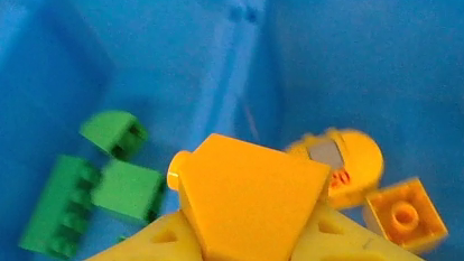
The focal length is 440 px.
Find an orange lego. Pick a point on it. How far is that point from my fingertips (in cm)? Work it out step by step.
Where the fingertips would meet: pixel (244, 236), depth ≈ 9.3 cm
Orange lego: pixel (400, 213), depth ≈ 24.6 cm
Ahead = object depth − fingertip depth = 24.6 − 9.3 = 15.3 cm
Right of the fingertips ≈ 9.0 cm
Down from the fingertips ≈ 4.5 cm
Total distance = √(ahead² + right² + down²) = √(15.3² + 9.0² + 4.5²) = 18.3 cm
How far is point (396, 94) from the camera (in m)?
0.307
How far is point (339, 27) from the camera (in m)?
0.271
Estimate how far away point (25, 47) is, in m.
0.284
